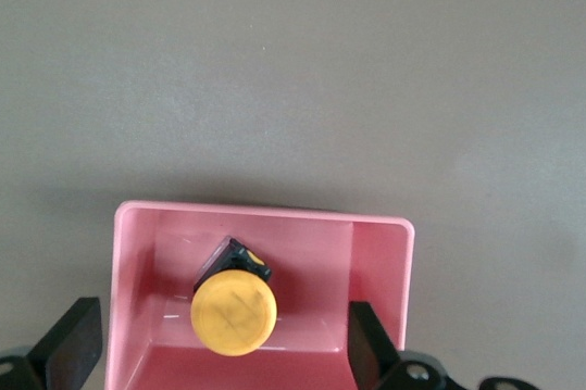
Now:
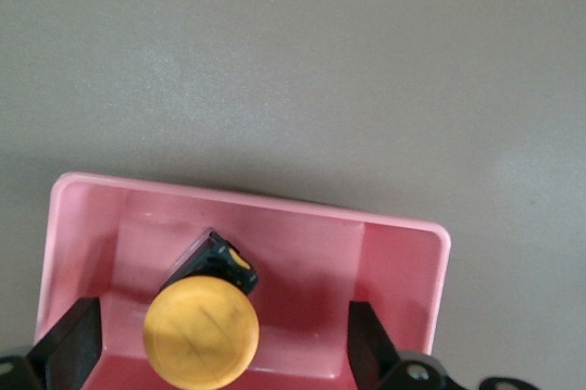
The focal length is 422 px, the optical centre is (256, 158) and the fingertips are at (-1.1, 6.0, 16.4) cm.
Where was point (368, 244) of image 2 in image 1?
[356, 239]
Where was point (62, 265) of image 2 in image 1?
[124, 271]
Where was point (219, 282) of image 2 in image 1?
[244, 274]
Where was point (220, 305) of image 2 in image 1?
[246, 290]
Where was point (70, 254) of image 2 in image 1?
[127, 262]
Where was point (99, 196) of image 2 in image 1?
[142, 216]
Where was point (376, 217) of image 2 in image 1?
[361, 217]
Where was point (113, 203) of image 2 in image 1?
[151, 221]
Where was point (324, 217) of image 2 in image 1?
[320, 220]
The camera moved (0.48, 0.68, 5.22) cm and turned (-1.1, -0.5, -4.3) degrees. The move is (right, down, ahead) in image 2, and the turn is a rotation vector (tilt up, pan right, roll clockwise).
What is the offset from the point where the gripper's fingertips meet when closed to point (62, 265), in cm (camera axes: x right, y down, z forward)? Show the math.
Same point in image 1: (124, 271)
Lens distortion: small
Corrected for the turn = (124, 271) rotated by (1.1, 0.5, 4.3) degrees = (121, 252)
Shift in x = 121 - 62 = 59 px
Pixels from centre = 121 - 256 = -135 px
Depth = (focal length × move right - pixels from centre × move ahead) / shift = (422 × 0.48 - (-135) × 5.22) / 59 = (202.56 - (-704.7)) / 59 = 907.26 / 59 = 15.4 cm
Right of the camera = (x - centre x) × depth / focal length = (62 - 256) × 15.4 / 422 = -7.1 cm
Down from the camera = (y - centre y) × depth / focal length = (265 - 158) × 15.4 / 422 = 3.9 cm
Offset = (right, down, depth) - fingertips = (-7.1, 3.9, 15.4) - (-1.1, 6.0, 16.4) = (-6.0, -2.1, -1.0) cm
Would closing now pinch that exact spot? no
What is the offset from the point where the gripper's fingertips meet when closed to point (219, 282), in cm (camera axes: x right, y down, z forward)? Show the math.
Same point in image 1: (244, 274)
Lens distortion: small, but there's too little parallax to triangulate reliably
Estimated depth ≈ 14.4 cm
Right of the camera = (x - centre x) × depth / focal length = (219 - 256) × 14.4 / 422 = -1.3 cm
Down from the camera = (y - centre y) × depth / focal length = (282 - 158) × 14.4 / 422 = 4.2 cm
Offset = (right, down, depth) - fingertips = (-1.3, 4.2, 14.4) - (-1.1, 6.0, 16.4) = (-0.2, -1.8, -2.0) cm
Would closing now pinch that exact spot? no
